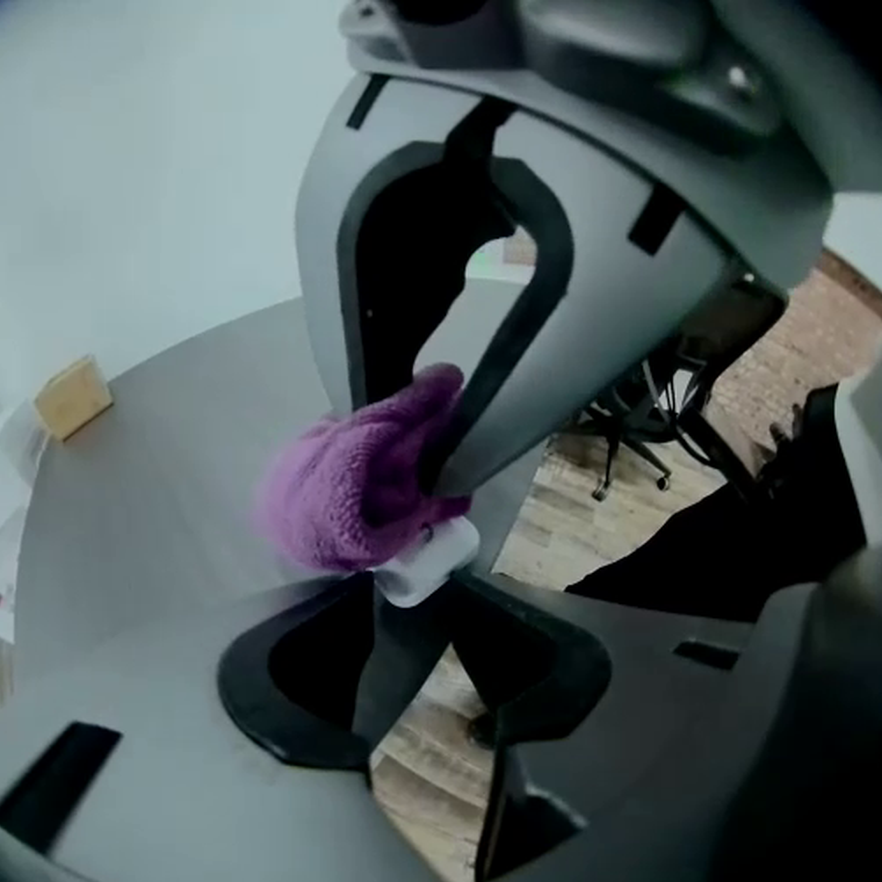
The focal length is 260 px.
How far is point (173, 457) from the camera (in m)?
0.19
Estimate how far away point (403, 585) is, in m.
0.09
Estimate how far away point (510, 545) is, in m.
0.86
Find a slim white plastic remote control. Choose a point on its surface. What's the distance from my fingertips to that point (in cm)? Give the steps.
Where the fingertips would meet: pixel (423, 569), depth: about 11.0 cm
Slim white plastic remote control: pixel (427, 559), depth: about 8.8 cm
Forward = object depth - fingertip depth = 8.8 - 11.0 = -2.2 cm
Right of the fingertips: about 0.0 cm
Down from the fingertips: about -1.4 cm
Straight-line distance = sqrt(forward^2 + right^2 + down^2) = sqrt((-2.2)^2 + 0.0^2 + (-1.4)^2) = 2.6 cm
